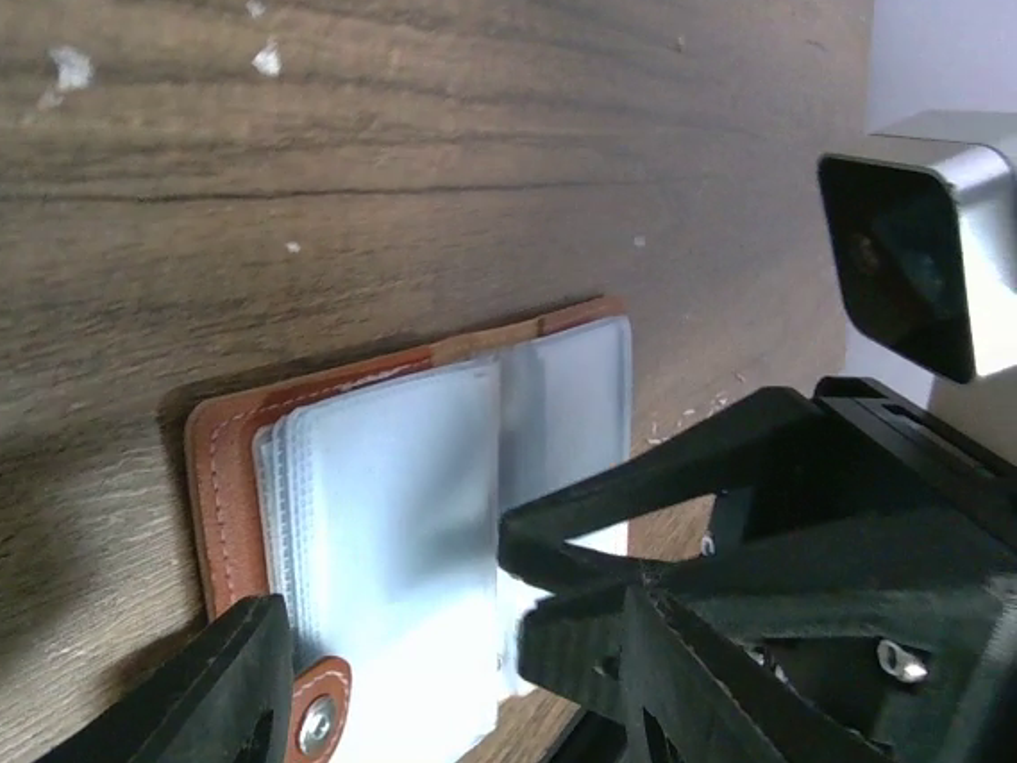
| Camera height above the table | 0.098 m |
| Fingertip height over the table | 0.045 m |
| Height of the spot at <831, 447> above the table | 0.074 m |
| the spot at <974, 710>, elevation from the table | 0.104 m |
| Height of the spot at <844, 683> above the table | 0.085 m |
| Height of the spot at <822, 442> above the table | 0.072 m |
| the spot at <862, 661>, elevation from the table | 0.088 m |
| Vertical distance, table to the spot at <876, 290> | 0.081 m |
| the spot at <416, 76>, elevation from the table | 0.000 m |
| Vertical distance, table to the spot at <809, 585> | 0.080 m |
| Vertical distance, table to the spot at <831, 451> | 0.074 m |
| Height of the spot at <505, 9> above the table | 0.000 m |
